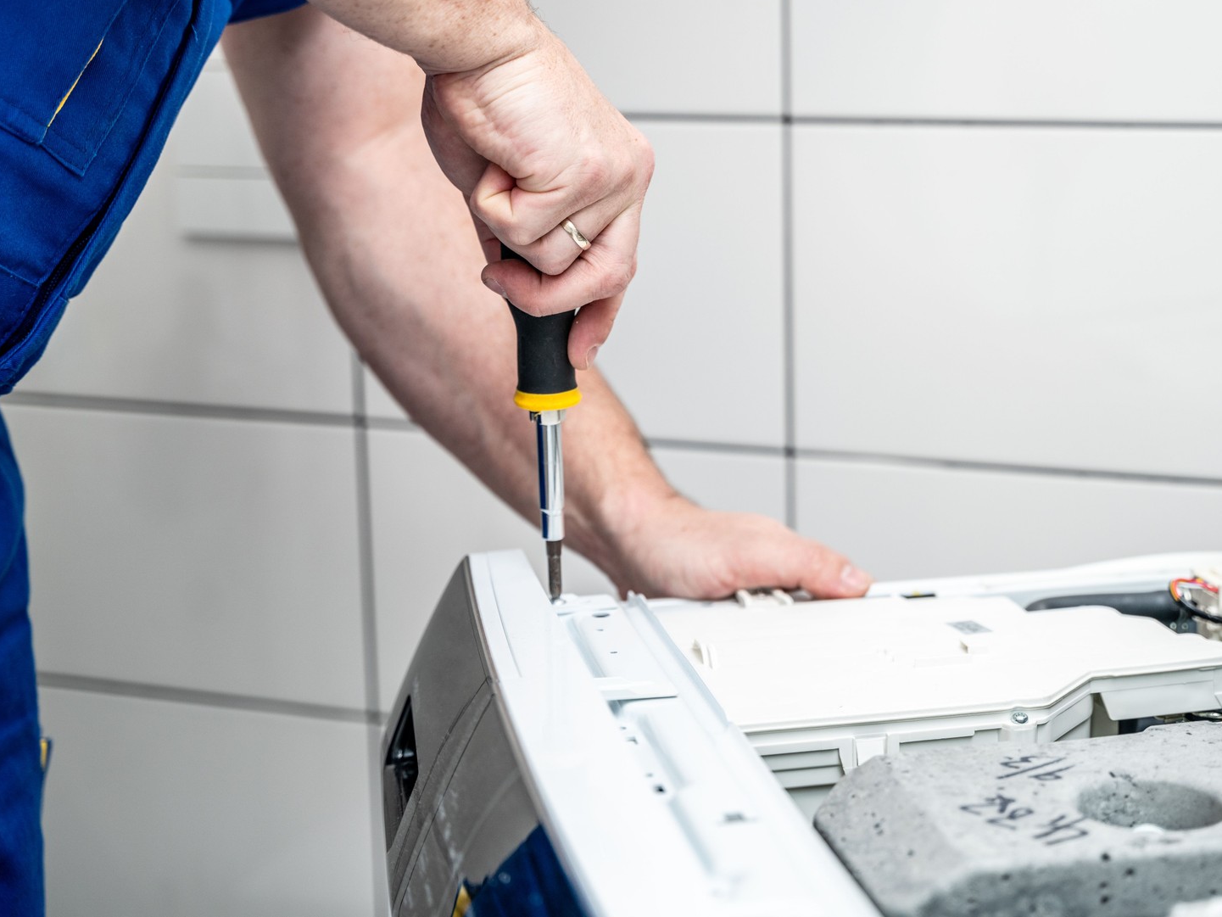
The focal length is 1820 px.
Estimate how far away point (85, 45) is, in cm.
80.5
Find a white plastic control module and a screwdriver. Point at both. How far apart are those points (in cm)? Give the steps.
White plastic control module: pixel (932, 676), depth ~ 76.1 cm
Screwdriver: pixel (546, 409), depth ~ 83.7 cm
Difference in the image plane ~ 20.5 cm
Depth difference = 83.7 - 76.1 = 7.6 cm
Total distance = sqrt(difference in the image plane**2 + depth difference**2) = sqrt(20.5**2 + 7.6**2) = 21.9 cm
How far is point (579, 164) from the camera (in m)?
0.762
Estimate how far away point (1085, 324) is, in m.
1.179
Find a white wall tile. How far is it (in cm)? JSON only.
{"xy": [1047, 299], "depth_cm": 118.3}
